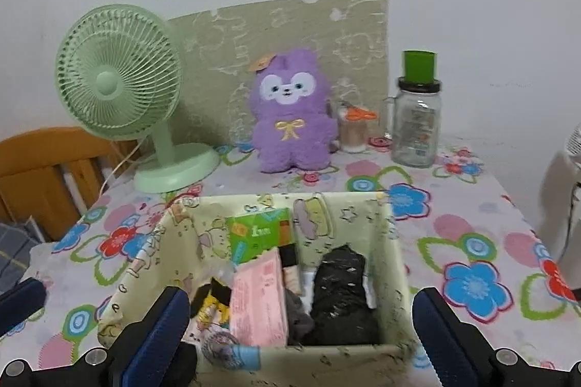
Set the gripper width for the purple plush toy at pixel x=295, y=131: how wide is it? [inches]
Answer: About 5 in, judging by the image.
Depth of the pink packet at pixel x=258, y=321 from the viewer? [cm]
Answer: It's roughly 19 cm from the lens.
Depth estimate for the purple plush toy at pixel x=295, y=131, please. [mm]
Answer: 490 mm from the camera.
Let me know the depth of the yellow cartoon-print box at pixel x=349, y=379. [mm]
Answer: Depth: 157 mm.
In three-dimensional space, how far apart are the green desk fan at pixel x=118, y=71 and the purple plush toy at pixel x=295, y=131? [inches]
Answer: 11 in
